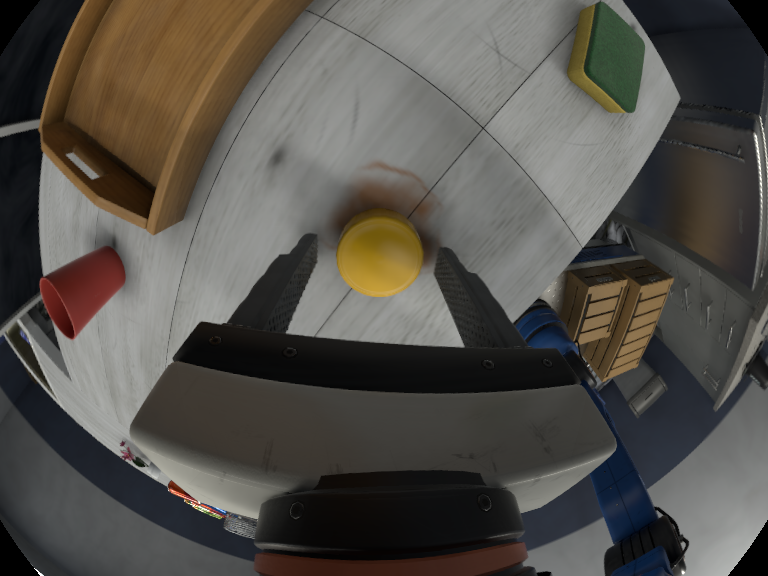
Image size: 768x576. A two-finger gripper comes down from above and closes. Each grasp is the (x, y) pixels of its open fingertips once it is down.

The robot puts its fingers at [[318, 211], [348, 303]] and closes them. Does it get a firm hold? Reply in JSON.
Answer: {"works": false, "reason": "slips"}

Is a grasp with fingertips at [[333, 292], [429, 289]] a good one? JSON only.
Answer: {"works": false, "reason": "slips"}

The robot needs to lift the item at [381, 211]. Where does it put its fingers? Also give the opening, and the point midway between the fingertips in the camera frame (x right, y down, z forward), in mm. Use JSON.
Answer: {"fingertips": [[326, 252], [433, 247]], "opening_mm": 85, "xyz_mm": [-3, -30, 211]}

